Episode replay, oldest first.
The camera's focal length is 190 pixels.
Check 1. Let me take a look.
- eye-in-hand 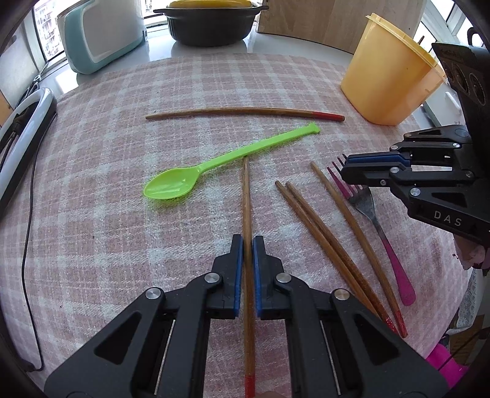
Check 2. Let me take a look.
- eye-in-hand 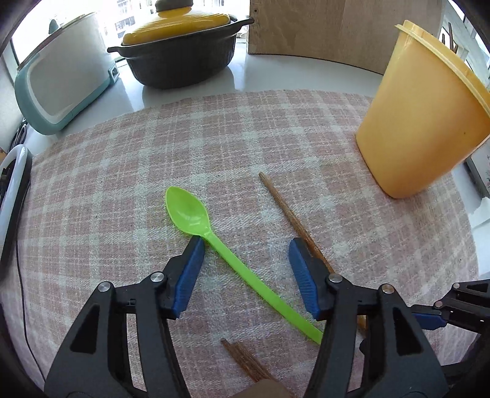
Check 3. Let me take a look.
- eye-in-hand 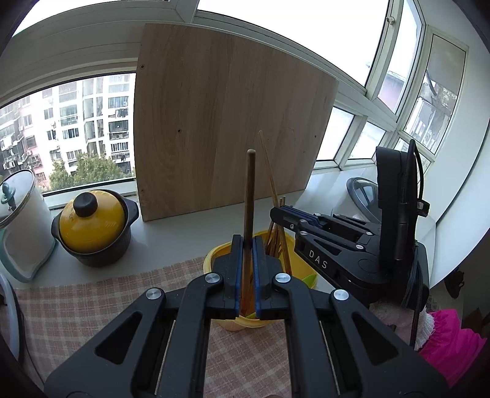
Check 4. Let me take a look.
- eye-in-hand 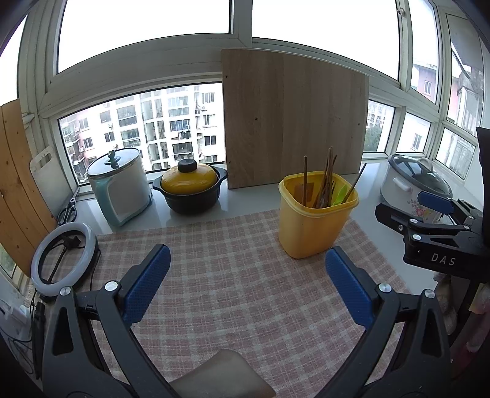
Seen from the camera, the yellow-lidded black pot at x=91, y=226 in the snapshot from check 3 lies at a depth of 23.6cm.
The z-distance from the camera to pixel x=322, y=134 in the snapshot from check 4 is 57.3cm.
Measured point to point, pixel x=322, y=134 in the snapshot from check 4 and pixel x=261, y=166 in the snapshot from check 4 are 23.8cm apart.
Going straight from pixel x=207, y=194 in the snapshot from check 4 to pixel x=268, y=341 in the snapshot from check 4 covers 34.1cm.
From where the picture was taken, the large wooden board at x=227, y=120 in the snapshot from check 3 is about 37.2cm away.
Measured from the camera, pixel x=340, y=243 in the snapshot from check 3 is 13.6cm away.
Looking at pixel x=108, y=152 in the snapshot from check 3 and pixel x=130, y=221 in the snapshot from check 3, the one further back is pixel x=108, y=152 in the snapshot from check 3.
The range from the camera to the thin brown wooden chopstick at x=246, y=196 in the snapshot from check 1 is 14.1cm.
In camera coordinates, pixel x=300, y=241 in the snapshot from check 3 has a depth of 14.8cm.
